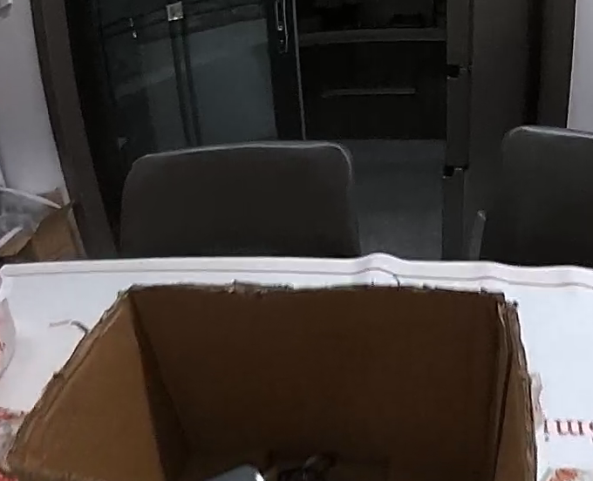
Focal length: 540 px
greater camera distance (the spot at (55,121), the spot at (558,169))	the spot at (55,121)
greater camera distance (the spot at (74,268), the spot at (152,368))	the spot at (74,268)
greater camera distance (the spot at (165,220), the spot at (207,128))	the spot at (207,128)
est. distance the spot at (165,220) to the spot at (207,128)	94.6 centimetres
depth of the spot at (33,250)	166.3 centimetres
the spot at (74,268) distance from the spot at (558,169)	70.2 centimetres
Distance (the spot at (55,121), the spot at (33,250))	42.2 centimetres
